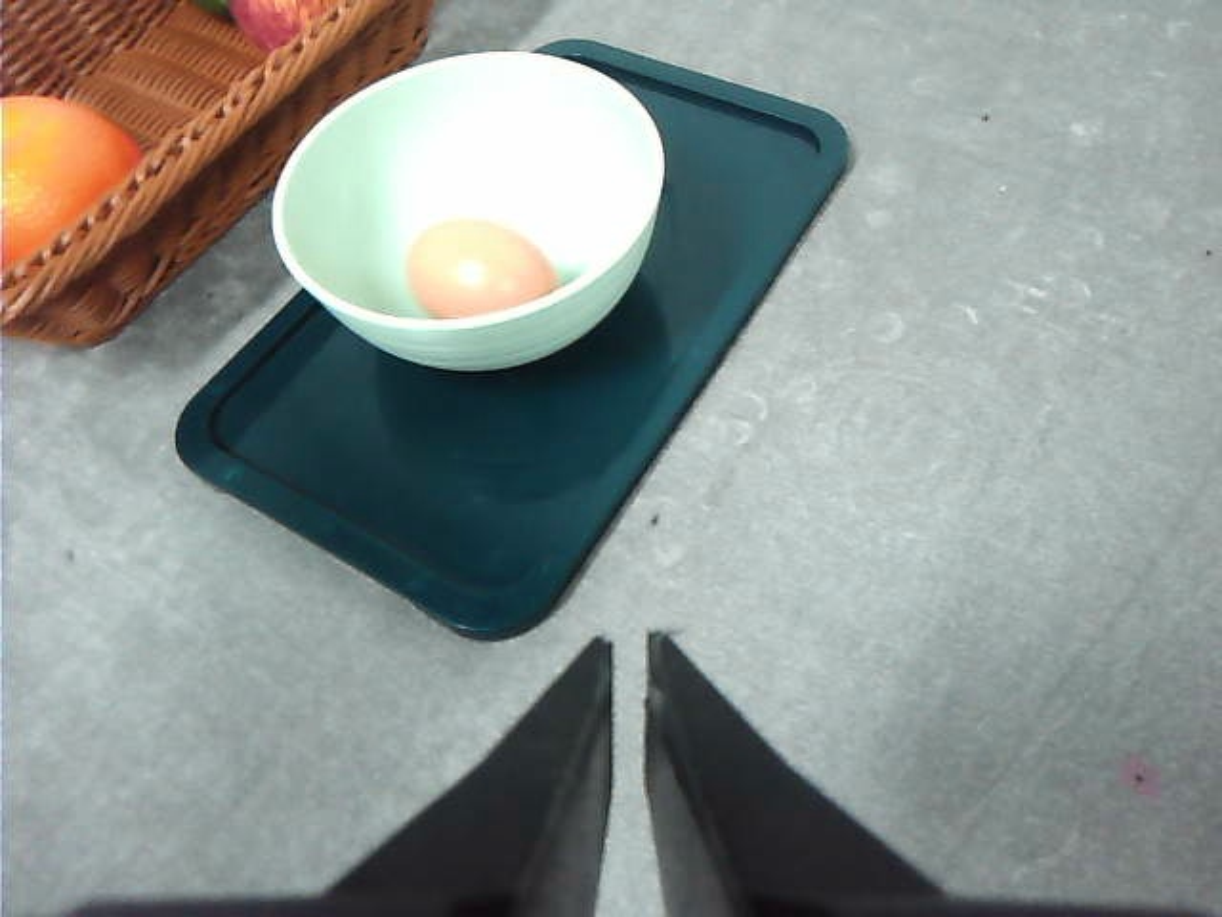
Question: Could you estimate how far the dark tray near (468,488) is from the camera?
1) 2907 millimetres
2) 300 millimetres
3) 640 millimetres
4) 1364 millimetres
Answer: 2

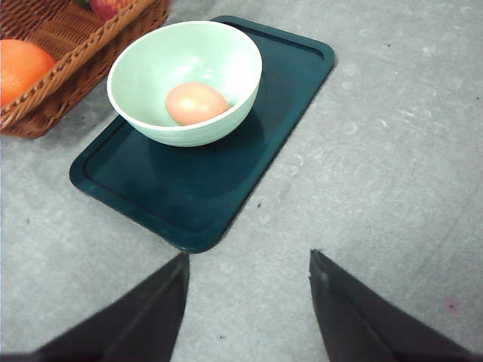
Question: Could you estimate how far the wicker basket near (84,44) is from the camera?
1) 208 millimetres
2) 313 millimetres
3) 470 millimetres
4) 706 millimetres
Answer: 2

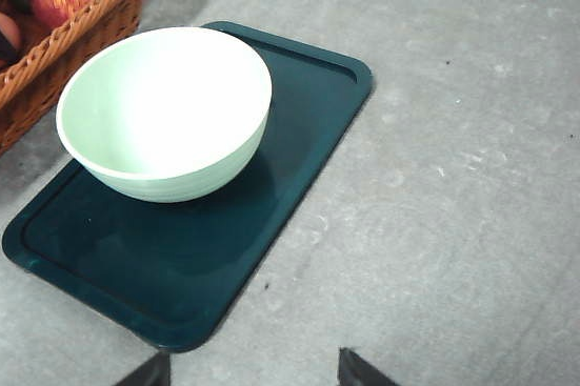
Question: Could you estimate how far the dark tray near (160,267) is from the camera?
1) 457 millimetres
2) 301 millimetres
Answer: 2

